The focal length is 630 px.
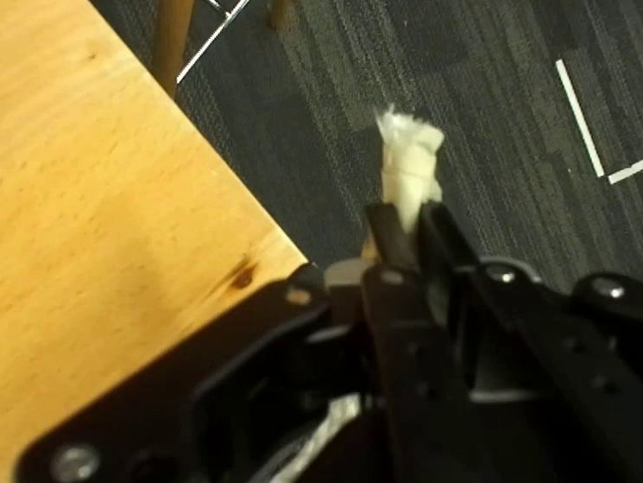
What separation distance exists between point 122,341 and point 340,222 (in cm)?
98.1

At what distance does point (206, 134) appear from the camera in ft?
3.76

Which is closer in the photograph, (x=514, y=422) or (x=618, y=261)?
(x=514, y=422)

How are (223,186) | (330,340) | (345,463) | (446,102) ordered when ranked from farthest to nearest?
(446,102) > (223,186) > (330,340) > (345,463)

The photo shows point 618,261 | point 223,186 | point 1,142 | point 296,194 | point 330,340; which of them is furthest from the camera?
point 618,261

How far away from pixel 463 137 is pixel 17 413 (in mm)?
1186

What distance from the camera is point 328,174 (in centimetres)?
121.3

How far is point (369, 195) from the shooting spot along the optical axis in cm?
123.7

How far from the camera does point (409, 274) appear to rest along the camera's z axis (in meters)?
0.12

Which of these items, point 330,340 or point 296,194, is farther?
point 296,194

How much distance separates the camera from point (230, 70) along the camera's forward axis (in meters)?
1.16

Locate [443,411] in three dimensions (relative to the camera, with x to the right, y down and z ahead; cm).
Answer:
(1.6, 2.2, 8.2)

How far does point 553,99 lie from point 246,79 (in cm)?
68.7

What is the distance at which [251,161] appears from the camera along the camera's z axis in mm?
1168

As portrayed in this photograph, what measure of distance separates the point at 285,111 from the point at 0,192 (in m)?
0.99

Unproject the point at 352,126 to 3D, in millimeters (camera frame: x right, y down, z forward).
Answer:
(61, -224, 1233)

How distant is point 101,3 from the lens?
107.7cm

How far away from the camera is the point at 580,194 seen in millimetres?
1399

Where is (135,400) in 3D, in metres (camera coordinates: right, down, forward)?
(-0.026, 0.022, 0.090)

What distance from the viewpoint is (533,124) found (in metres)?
1.37

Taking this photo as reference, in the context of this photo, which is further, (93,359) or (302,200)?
(302,200)

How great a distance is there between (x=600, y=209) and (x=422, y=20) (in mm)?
577

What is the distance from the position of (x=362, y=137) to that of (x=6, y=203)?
3.417ft
